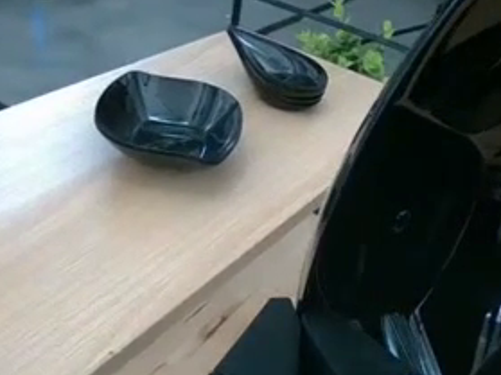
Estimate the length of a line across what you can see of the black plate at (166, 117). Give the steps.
True span ≈ 8.6 cm
Edge pixels: (96, 108), (239, 133)
Span in the image = √((239 - 96)² + (133 - 108)²) = 145 px
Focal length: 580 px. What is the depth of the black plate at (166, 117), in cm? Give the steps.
Depth = focal length · true span / span in the image = 580 · 8.6 / 145 = 34.4 cm
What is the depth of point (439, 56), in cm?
11.3
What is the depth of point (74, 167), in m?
0.333
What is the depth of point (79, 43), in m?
2.983
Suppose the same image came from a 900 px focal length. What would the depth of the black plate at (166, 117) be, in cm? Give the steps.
Depth = focal length · true span / span in the image = 900 · 8.6 / 145 = 53.4 cm
